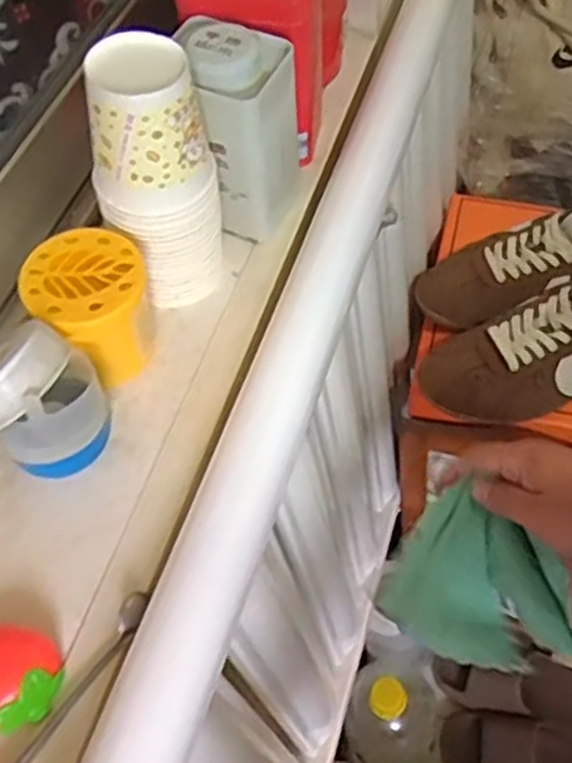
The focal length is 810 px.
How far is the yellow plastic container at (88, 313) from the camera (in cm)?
46.2
